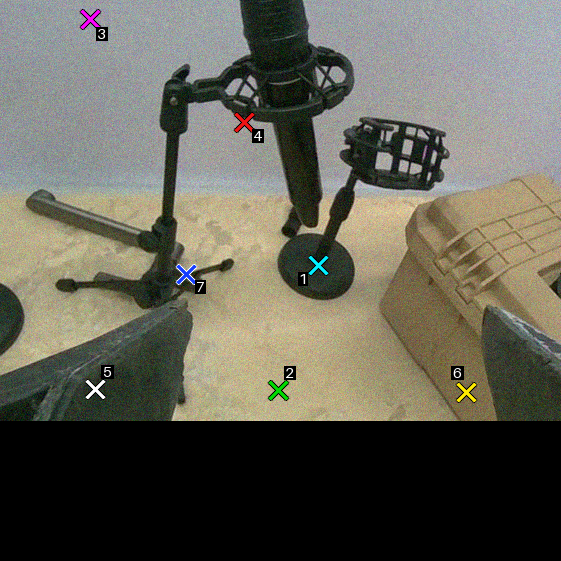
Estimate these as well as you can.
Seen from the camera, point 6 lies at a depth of 526 mm.
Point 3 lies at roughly 570 mm from the camera.
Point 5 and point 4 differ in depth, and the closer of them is point 5.
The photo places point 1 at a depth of 665 mm.
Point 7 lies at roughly 586 mm from the camera.
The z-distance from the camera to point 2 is 545 mm.
